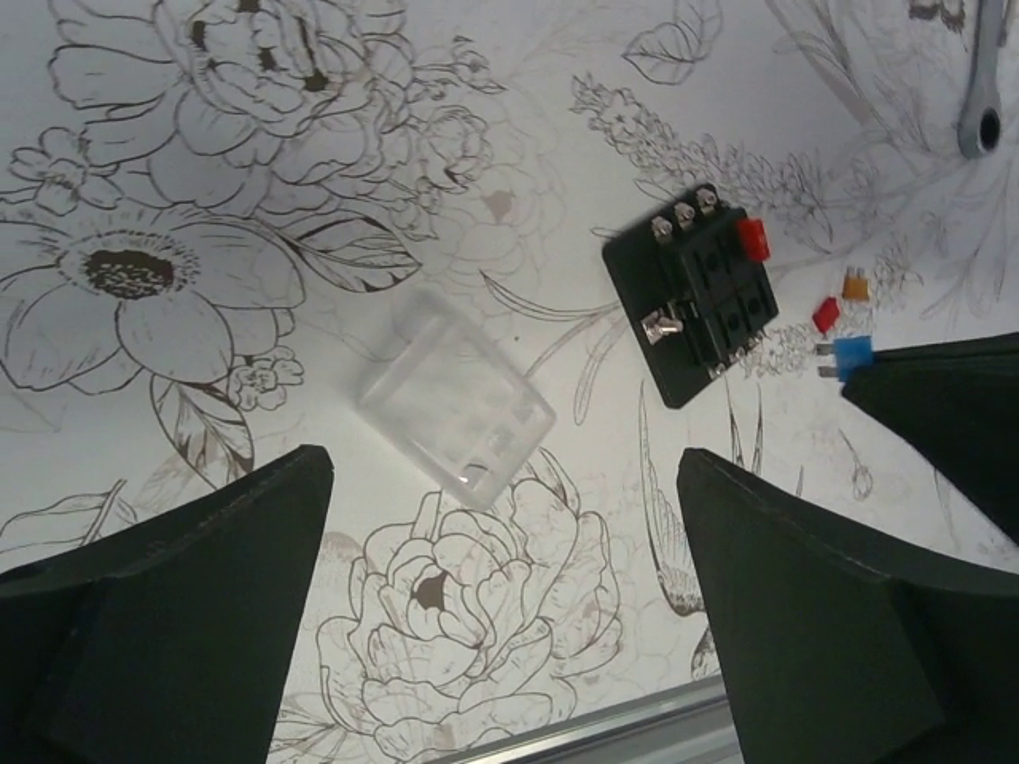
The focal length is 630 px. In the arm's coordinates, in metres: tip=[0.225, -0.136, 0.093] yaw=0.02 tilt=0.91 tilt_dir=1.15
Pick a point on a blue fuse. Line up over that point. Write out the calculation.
Blue fuse: pixel (854, 350)
Spot straight below the gripper: (377, 416)
Offset right in the image ≈ 0.150 m
Offset up in the image ≈ 0.024 m
Image right, in the arm's axes = (cos(yaw), sin(yaw)) = (cos(0.02), sin(0.02)) = (1.000, 0.020)
Image up, in the arm's axes = (-sin(yaw), cos(yaw)) = (-0.020, 1.000)
Move = offset right * image right + offset up * image up = 0.150 * (1.000, 0.020) + 0.024 * (-0.020, 1.000) = (0.150, 0.027) m
New position = tip + move = (0.225, -0.136) + (0.150, 0.027) = (0.375, -0.109) m
Distance to move = sqrt(0.150^2 + 0.027^2) = 0.152 m
Lined up before the move (within 0.02 m)? 0.152 >= 0.02, so no
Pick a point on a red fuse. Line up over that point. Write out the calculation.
Red fuse: pixel (752, 229)
Spot straight below the gripper: (377, 416)
Offset right in the image ≈ 0.161 m
Offset up in the image ≈ 0.075 m
Image right, in the arm's axes = (cos(yaw), sin(yaw)) = (cos(0.02), sin(0.02)) = (1.000, 0.020)
Image up, in the arm's axes = (-sin(yaw), cos(yaw)) = (-0.020, 1.000)
Move = offset right * image right + offset up * image up = 0.161 * (1.000, 0.020) + 0.075 * (-0.020, 1.000) = (0.160, 0.078) m
New position = tip + move = (0.225, -0.136) + (0.160, 0.078) = (0.385, -0.058) m
Distance to move = sqrt(0.160^2 + 0.078^2) = 0.178 m
Lined up before the move (within 0.02 m)? 0.178 >= 0.02, so no
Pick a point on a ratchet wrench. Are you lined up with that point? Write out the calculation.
Ratchet wrench: pixel (981, 107)
Spot straight below the gripper: (377, 416)
Offset right in the image ≈ 0.386 m
Offset up in the image ≈ 0.171 m
Image right, in the arm's axes = (cos(yaw), sin(yaw)) = (cos(0.02), sin(0.02)) = (1.000, 0.020)
Image up, in the arm's axes = (-sin(yaw), cos(yaw)) = (-0.020, 1.000)
Move = offset right * image right + offset up * image up = 0.386 * (1.000, 0.020) + 0.171 * (-0.020, 1.000) = (0.383, 0.179) m
New position = tip + move = (0.225, -0.136) + (0.383, 0.179) = (0.608, 0.043) m
Distance to move = sqrt(0.383^2 + 0.179^2) = 0.423 m
Lined up (within 0.02 m)? 0.423 >= 0.02, so no
